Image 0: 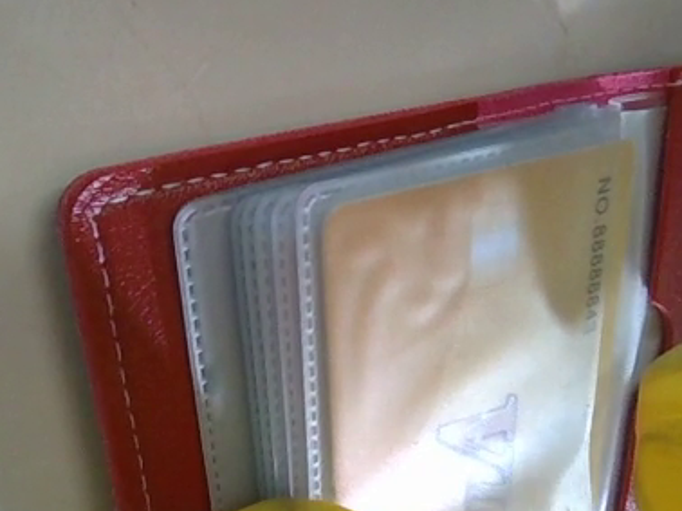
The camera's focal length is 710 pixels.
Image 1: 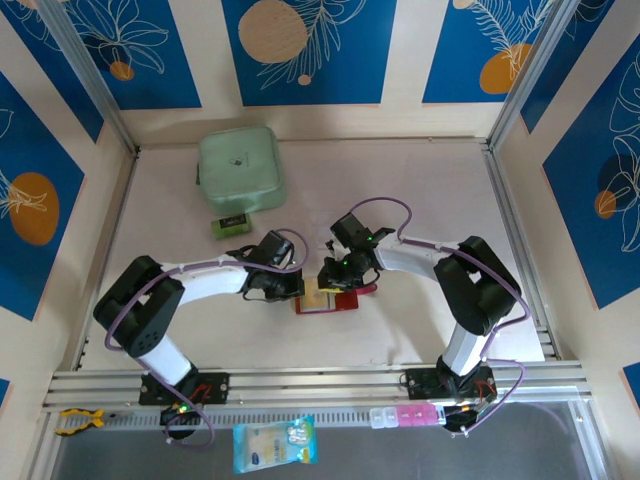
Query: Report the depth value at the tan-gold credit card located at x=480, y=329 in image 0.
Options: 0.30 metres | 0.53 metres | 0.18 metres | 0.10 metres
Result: 0.10 metres
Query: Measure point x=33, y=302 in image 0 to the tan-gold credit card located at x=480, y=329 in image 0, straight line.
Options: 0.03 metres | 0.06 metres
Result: 0.06 metres
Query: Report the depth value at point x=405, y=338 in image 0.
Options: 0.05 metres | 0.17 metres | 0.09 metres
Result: 0.09 metres
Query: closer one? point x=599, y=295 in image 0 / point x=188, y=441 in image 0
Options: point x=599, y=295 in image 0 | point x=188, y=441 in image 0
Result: point x=188, y=441 in image 0
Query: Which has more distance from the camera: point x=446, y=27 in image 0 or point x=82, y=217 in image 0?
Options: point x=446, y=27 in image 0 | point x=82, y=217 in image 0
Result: point x=446, y=27 in image 0
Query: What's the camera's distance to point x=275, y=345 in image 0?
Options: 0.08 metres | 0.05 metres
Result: 0.08 metres
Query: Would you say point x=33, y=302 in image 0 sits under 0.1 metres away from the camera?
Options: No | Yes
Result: Yes
